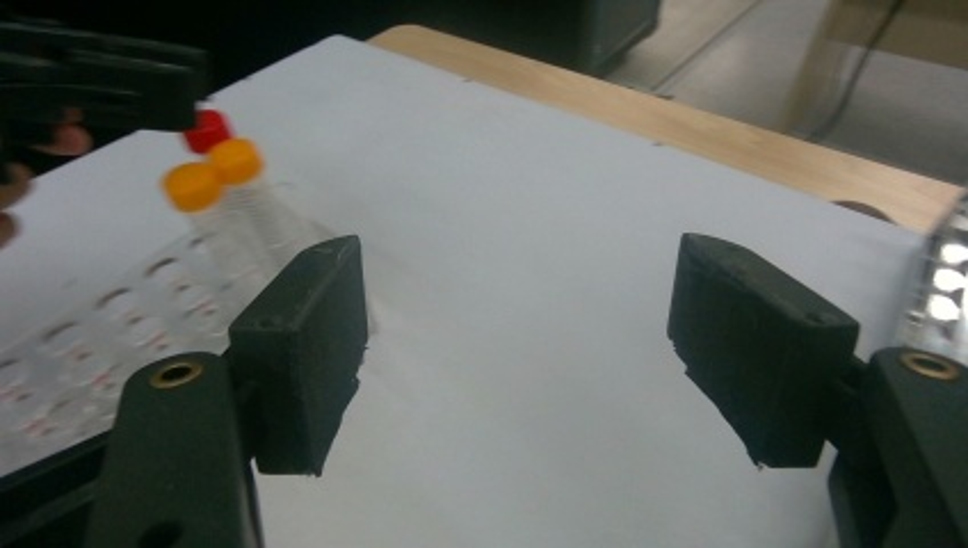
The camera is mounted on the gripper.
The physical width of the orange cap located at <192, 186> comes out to 2cm.
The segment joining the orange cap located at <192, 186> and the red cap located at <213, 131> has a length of 3cm.
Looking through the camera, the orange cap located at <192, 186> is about 20cm away.
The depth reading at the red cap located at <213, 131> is 22cm.
